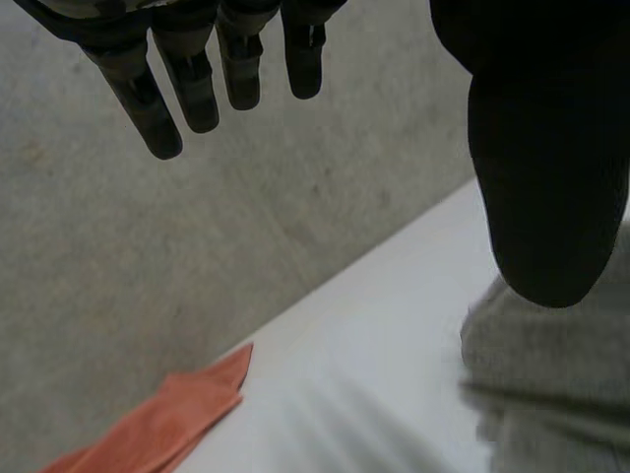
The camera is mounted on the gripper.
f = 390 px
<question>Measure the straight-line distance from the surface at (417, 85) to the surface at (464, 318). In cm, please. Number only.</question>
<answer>55.6</answer>
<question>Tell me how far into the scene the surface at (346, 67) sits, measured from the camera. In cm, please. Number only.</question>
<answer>71.2</answer>
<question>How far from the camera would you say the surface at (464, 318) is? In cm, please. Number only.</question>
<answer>36.3</answer>
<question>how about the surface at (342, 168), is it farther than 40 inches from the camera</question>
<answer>no</answer>
